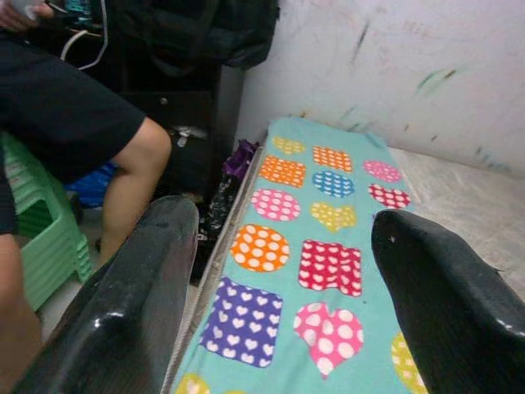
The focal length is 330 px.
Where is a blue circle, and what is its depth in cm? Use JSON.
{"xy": [330, 184], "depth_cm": 94.3}
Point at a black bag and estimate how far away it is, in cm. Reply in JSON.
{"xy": [225, 32], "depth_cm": 86.8}
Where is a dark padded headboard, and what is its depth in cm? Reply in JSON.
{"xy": [462, 318], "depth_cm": 6.1}
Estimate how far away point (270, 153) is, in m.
1.02
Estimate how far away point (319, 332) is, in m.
0.54
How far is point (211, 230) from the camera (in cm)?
101.7
